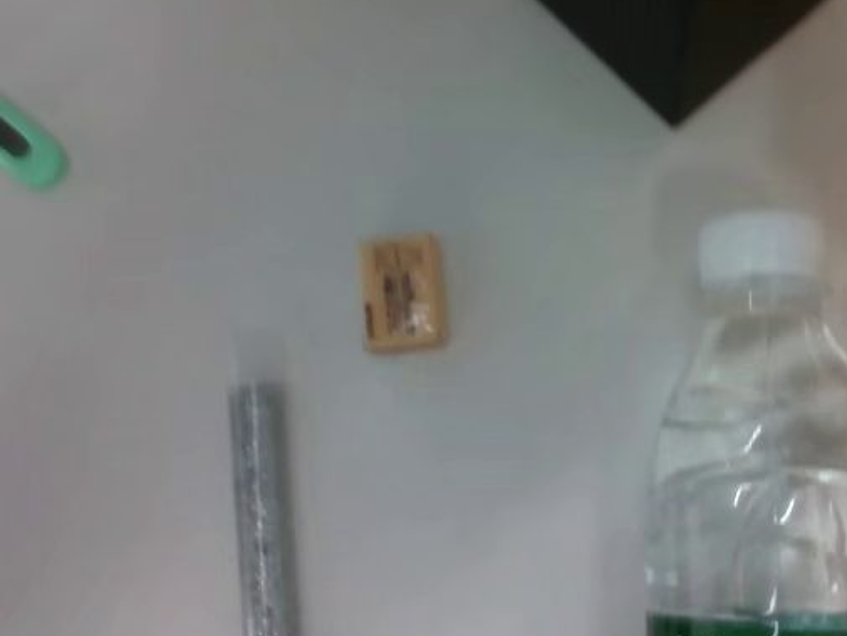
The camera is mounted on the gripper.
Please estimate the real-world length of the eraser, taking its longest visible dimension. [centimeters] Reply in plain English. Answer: Maybe 3.2 cm.
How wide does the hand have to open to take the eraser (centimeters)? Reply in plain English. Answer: The eraser: about 2.3 cm.
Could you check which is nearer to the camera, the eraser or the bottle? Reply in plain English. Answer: Closer: the bottle
